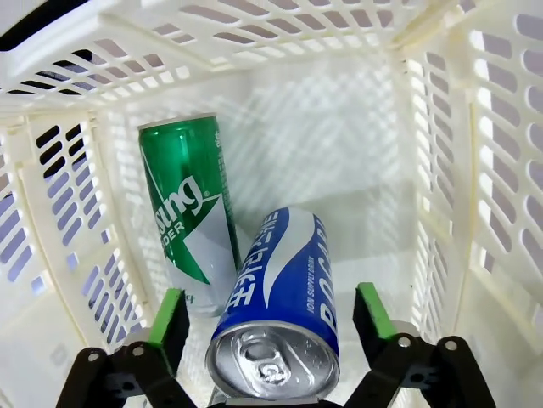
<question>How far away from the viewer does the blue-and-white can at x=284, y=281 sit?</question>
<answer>12.5 centimeters.</answer>
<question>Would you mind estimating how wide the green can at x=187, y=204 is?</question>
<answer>4.9 centimeters.</answer>
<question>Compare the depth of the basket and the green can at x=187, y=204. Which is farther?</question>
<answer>The green can.</answer>
